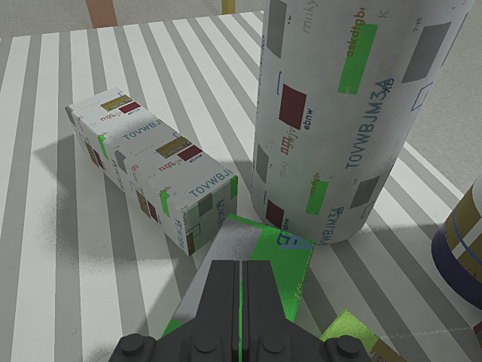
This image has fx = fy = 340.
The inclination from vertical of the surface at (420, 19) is 0°.
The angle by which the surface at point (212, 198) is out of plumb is 1°.
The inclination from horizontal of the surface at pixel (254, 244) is 0°.
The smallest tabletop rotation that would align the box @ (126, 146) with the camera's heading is 47°.
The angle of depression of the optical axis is 46°.
